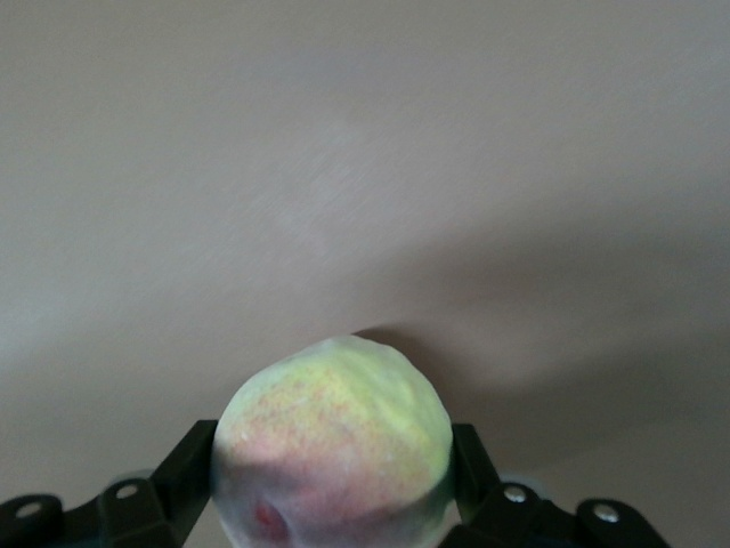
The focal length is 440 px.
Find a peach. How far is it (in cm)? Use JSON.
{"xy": [333, 442], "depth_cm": 12.2}
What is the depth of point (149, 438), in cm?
20.5
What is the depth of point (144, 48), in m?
0.188
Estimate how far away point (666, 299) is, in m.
0.157
